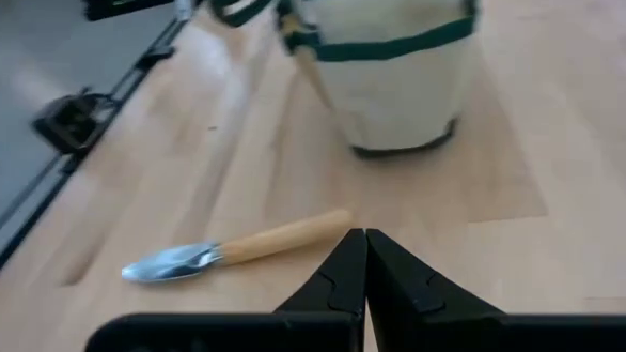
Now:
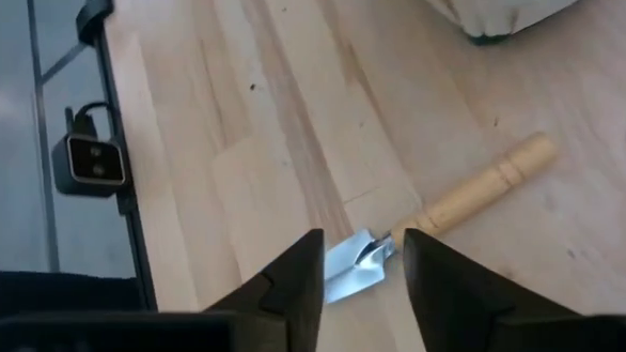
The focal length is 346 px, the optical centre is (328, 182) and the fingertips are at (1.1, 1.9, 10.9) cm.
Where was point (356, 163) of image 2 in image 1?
[239, 197]
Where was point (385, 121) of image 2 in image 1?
[274, 179]
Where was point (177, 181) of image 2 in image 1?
[117, 166]
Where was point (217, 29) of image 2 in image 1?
[220, 89]
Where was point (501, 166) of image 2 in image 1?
[310, 219]
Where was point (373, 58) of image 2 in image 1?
[294, 141]
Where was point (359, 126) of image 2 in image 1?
[257, 176]
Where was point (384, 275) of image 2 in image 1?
[198, 273]
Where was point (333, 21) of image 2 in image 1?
[286, 113]
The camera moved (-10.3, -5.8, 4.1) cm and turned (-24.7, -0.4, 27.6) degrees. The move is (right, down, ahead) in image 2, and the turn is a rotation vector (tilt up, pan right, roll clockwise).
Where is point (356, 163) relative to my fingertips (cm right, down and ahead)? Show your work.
Same point in image 1: (239, 197)
Lens distortion: small
Corrected for the turn = (239, 197) rotated by (24.7, 0.4, -27.6) degrees = (218, 90)
Shift in x = 218 - 356 = -138 px
Pixels from centre = 218 - 328 = -110 px
Depth = (focal length * move right - pixels from centre * move ahead) / shift = (346 * (-10.3) - (-110) * 4.1) / (-138) = (-3563.8 - (-451)) / (-138) = -3112.8 / (-138) = 22.6 cm
Right of the camera = (x - centre x) * depth / focal length = (356 - 328) * 22.6 / 346 = 1.8 cm
Down from the camera = (y - centre y) * depth / focal length = (163 - 182) * 22.6 / 346 = -1.2 cm
From the fingertips = (right, down, depth) - fingertips = (1.8, -1.2, 22.6) - (1.1, 1.9, 10.9) = (0.7, -3.1, 11.7) cm
Is that point where the fingertips would close? no
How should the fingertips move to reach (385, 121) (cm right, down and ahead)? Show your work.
Same point in image 1: (274, 179)
Lens distortion: small
Corrected for the turn = (274, 179) rotated by (24.7, 0.4, -27.6) degrees = (239, 54)
Shift in x = 239 - 385 = -146 px
Pixels from centre = 239 - 328 = -89 px
Depth = (focal length * move right - pixels from centre * move ahead) / shift = (346 * (-10.3) - (-89) * 4.1) / (-146) = (-3563.8 - (-364.9)) / (-146) = -3198.9 / (-146) = 21.9 cm
Right of the camera = (x - centre x) * depth / focal length = (385 - 328) * 21.9 / 346 = 3.6 cm
Down from the camera = (y - centre y) * depth / focal length = (121 - 182) * 21.9 / 346 = -3.9 cm
From the fingertips = (right, down, depth) - fingertips = (3.6, -3.9, 21.9) - (1.1, 1.9, 10.9) = (2.5, -5.8, 11.0) cm
Is that point where the fingertips would close? no
